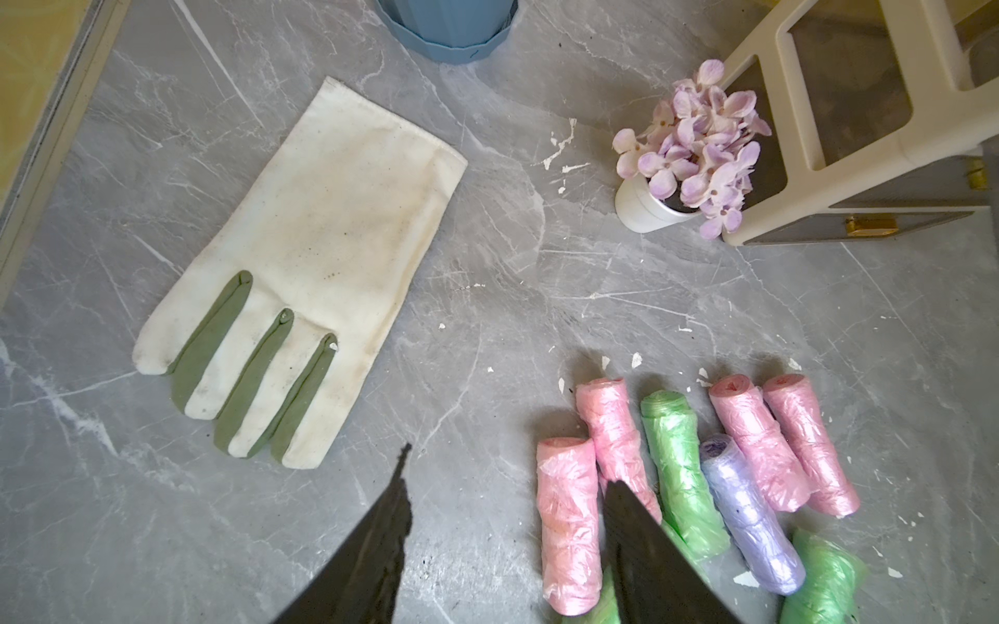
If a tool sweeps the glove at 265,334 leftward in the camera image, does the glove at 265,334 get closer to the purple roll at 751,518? no
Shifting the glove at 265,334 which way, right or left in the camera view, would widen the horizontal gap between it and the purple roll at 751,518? left
